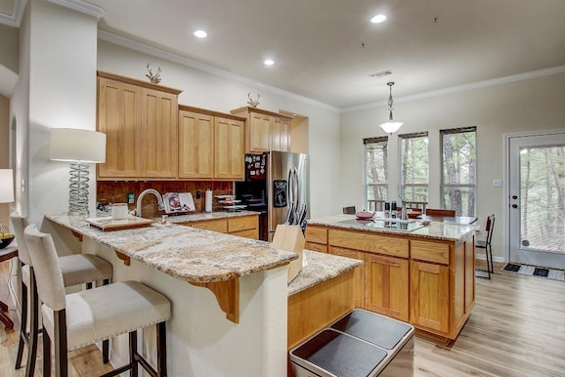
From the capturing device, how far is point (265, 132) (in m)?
4.53

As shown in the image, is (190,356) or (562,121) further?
(562,121)

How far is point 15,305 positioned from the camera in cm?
304

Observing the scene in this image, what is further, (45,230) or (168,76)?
(168,76)

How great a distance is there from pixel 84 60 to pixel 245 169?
229cm

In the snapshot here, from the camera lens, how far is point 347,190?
668 cm

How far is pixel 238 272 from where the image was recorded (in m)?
0.93

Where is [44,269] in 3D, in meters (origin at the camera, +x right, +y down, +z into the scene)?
(-0.96, 0.32, 1.20)

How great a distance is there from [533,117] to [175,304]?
558 centimetres

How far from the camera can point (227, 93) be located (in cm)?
450

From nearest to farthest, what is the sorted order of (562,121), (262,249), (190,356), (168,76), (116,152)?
1. (262,249)
2. (190,356)
3. (116,152)
4. (168,76)
5. (562,121)

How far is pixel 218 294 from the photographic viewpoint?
1113 mm

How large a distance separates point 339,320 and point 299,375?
1.32 feet

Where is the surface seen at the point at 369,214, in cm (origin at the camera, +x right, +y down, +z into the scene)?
(94, 28, 339)

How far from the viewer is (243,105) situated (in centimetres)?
476

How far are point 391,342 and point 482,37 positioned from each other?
3627mm

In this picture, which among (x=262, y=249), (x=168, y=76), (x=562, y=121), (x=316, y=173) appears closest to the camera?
(x=262, y=249)

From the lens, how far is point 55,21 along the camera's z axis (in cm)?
257

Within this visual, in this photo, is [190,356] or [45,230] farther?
[45,230]

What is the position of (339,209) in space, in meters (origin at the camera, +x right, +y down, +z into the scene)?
(1.25, 0.46, 6.80)

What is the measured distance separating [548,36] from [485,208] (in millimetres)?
2619

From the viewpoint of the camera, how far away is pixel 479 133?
5.13m

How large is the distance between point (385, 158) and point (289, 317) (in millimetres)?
5500
